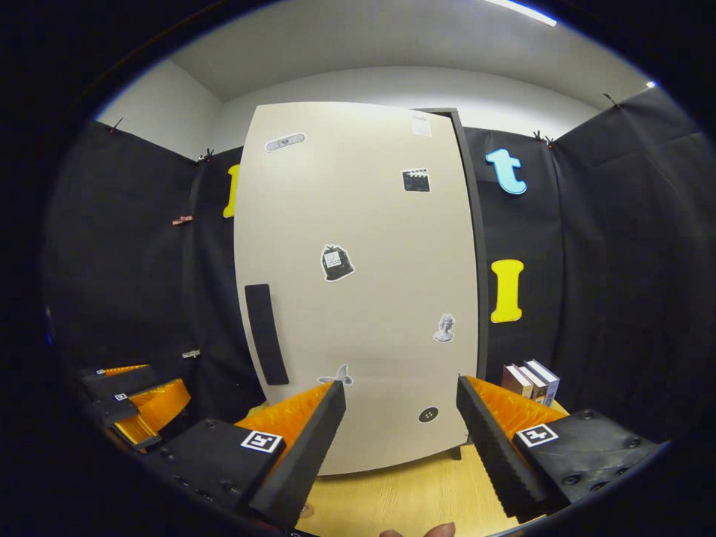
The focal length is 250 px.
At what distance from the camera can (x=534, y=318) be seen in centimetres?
79.2

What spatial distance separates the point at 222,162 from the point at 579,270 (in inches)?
66.86

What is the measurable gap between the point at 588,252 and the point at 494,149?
2.100ft

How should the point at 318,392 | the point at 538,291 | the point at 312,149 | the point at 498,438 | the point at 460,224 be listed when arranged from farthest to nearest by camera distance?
the point at 538,291
the point at 460,224
the point at 312,149
the point at 318,392
the point at 498,438

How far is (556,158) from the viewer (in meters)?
0.72

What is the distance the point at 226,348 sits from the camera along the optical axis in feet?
3.00

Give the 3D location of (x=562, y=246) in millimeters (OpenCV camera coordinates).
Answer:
(867, -117, 750)

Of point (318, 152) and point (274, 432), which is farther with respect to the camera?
point (318, 152)

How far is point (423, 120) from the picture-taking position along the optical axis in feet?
1.10

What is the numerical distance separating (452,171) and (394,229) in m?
0.16

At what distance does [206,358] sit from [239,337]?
0.762 feet

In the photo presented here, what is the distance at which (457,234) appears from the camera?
0.34 m

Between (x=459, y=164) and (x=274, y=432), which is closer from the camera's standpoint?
(x=274, y=432)

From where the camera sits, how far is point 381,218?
1.031 feet

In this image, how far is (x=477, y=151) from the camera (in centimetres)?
82.5

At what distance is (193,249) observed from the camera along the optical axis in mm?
901

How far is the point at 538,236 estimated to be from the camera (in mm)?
780

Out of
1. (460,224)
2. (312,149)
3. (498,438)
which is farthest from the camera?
(460,224)

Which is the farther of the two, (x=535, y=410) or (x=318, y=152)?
(x=318, y=152)

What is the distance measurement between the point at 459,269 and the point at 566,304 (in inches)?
32.39

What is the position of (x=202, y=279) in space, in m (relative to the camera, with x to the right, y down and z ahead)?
(-0.697, 0.048, 0.908)

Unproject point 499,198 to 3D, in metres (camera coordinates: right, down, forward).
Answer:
(0.559, -0.328, 0.809)

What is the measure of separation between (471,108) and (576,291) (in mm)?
1098
